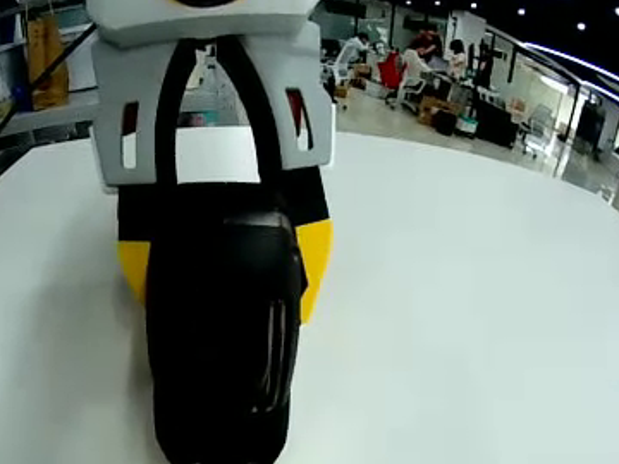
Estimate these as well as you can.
<question>Can you tell me whether the spot at <471, 71> or the spot at <325, 241> is closer to the camera?</question>
<answer>spot at <325, 241></answer>
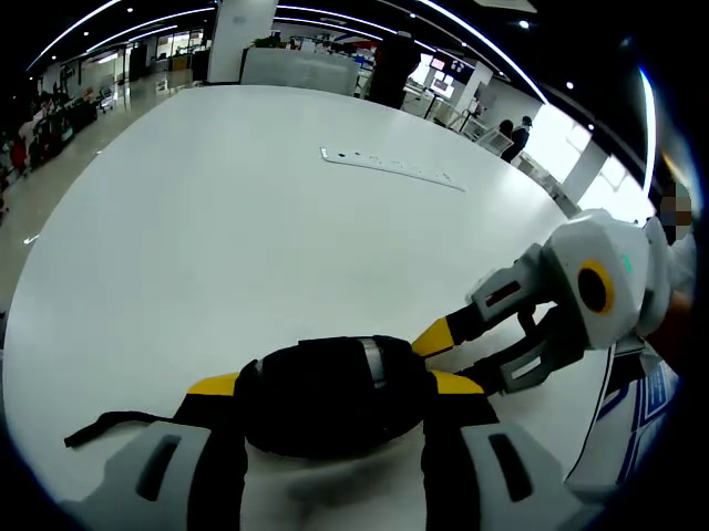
<question>Can you tell me whether the spot at <521, 353> or the spot at <161, 165> is closer to the camera?</question>
<answer>spot at <521, 353></answer>
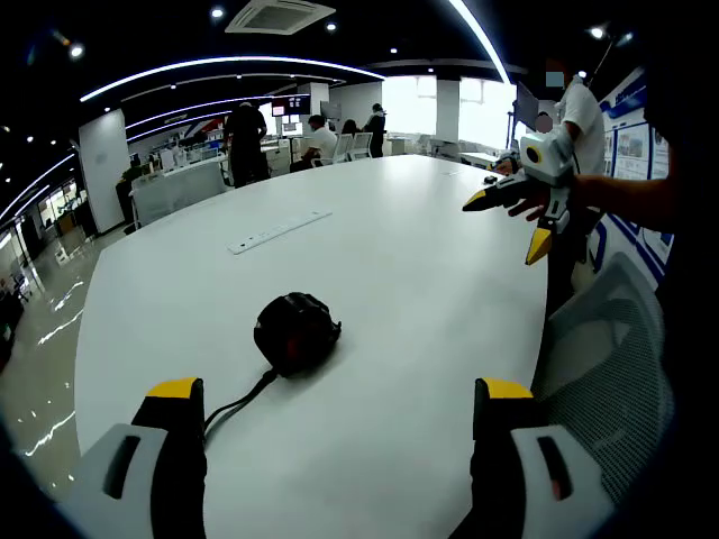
<question>Can you tell me whether the spot at <494, 270> or the spot at <274, 183> is closer to the camera?</question>
<answer>spot at <494, 270></answer>
